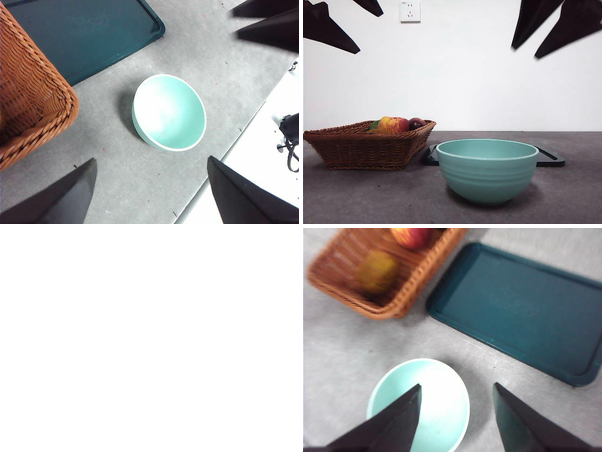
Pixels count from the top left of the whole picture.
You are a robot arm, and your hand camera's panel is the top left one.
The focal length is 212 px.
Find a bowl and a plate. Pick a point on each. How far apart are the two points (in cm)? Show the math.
Bowl: pixel (169, 112), depth ≈ 37.6 cm
Plate: pixel (79, 32), depth ≈ 35.1 cm
Difference across the image ≈ 20.0 cm
Depth difference = 37.6 − 35.1 = 2.5 cm
Distance = √(difference across the image² + depth difference²) = √(20.0² + 2.5²) = 20.2 cm
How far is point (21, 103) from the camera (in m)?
0.273
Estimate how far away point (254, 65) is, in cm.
53.7
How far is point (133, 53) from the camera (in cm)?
38.8
